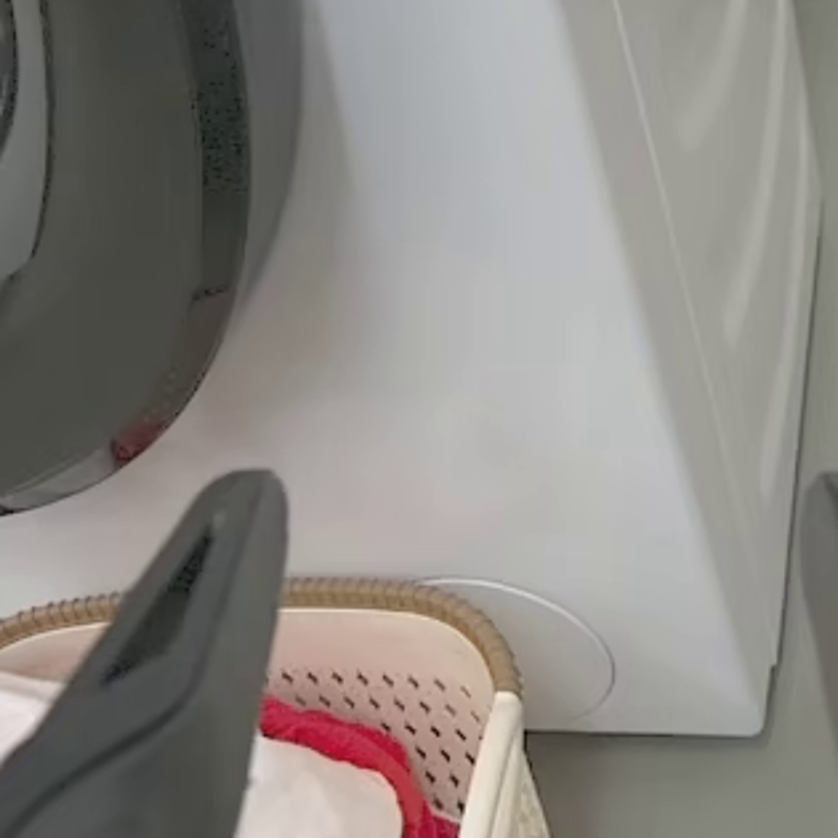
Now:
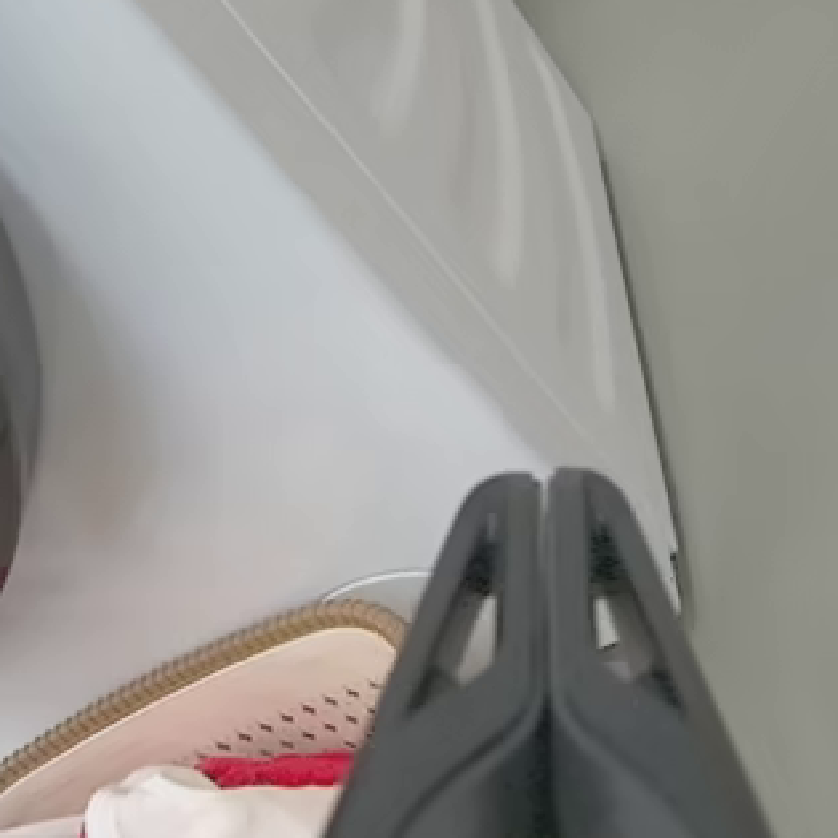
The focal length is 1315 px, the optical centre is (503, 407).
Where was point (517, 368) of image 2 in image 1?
[713, 434]
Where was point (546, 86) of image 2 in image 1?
[801, 146]
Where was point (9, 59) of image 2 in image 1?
out of view
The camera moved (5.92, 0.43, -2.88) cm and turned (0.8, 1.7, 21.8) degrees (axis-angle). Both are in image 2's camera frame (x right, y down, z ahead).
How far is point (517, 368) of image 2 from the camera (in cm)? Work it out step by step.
In image 1: (713, 434)
Lens distortion: small
Without the rotation = (713, 434) rotated by (-0.8, -1.7, -21.8) degrees = (673, 380)
Parallax in x = 673 − 517 = 156 px
Pixels from centre = 673 − 503 = 170 px
Depth = (focal length × move right − pixels from centre × move ahead) ÷ parallax = (1315 × 5.92 − 170 × (-2.88)) ÷ 156 = (7784.8 − (-489.6)) ÷ 156 = 8274.4 ÷ 156 = 53.0 cm
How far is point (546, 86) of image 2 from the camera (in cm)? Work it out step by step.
In image 1: (801, 146)
Lens distortion: small
Without the rotation = (801, 146) rotated by (-0.8, -1.7, -21.8) degrees = (647, 82)
Parallax in x = 647 − 546 = 101 px
Pixels from centre = 647 − 503 = 144 px
Depth = (focal length × move right − pixels from centre × move ahead) ÷ parallax = (1315 × 5.92 − 144 × (-2.88)) ÷ 101 = (7784.8 − (-414.72)) ÷ 101 = 8199.52 ÷ 101 = 81.2 cm
